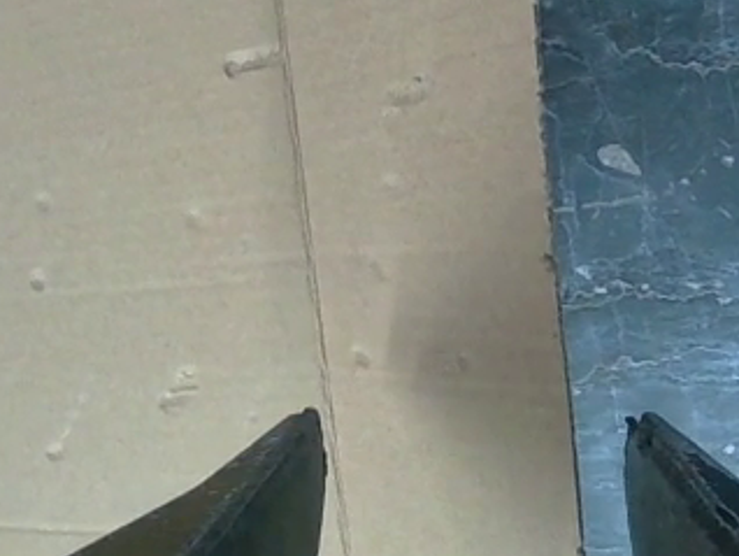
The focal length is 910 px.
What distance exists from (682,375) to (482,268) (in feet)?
0.262

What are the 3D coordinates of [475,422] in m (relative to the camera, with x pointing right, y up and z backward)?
(0.018, -0.024, -0.149)

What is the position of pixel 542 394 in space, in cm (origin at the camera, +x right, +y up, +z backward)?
(2.8, -1.8, -14.1)

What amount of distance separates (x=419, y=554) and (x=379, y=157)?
71 millimetres

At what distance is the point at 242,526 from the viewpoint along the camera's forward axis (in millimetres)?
100

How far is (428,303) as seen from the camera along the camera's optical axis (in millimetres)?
149

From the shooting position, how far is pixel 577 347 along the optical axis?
205 millimetres

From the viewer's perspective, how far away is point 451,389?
15.0 cm

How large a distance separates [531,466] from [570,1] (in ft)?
0.293

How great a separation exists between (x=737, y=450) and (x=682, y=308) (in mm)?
39

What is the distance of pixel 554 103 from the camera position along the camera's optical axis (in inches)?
7.24

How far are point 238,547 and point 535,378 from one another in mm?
61

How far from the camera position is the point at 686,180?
7.06 inches

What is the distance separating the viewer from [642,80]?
6.87 inches

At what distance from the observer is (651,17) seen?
16.9 centimetres

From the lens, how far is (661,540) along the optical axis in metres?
0.116

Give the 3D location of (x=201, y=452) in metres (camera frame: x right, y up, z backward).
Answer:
(-0.033, -0.035, -0.182)

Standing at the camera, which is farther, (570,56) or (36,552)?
(36,552)

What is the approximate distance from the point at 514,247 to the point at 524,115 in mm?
20
